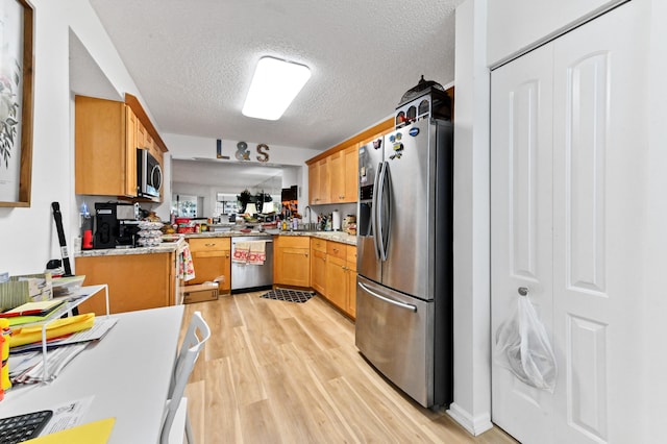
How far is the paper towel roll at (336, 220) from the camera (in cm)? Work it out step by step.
Edge pixels: (336, 209), (336, 231)
Real size ≈ 35.5 cm
Apparent size = 231 - 209 = 22 px
Focal length ≈ 270 px
Depth = focal length * real size / apparent size = 270 * 35.5 / 22 = 435.7 cm
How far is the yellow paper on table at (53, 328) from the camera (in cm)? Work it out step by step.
Edge pixels: (9, 340), (94, 320)
Real size ≈ 28.7 cm
Apparent size = sqrt((94 - 9)^2 + (340 - 320)^2) = 87 px
Depth = focal length * real size / apparent size = 270 * 28.7 / 87 = 89.1 cm
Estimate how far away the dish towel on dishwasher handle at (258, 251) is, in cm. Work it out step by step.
Edge pixels: (257, 240), (257, 265)
Real size ≈ 36.6 cm
Apparent size = 265 - 240 = 25 px
Depth = focal length * real size / apparent size = 270 * 36.6 / 25 = 395.3 cm
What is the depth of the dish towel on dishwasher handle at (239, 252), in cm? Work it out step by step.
Edge pixels: (241, 241), (241, 263)
Real size ≈ 32.4 cm
Apparent size = 263 - 241 = 22 px
Depth = focal length * real size / apparent size = 270 * 32.4 / 22 = 397.6 cm
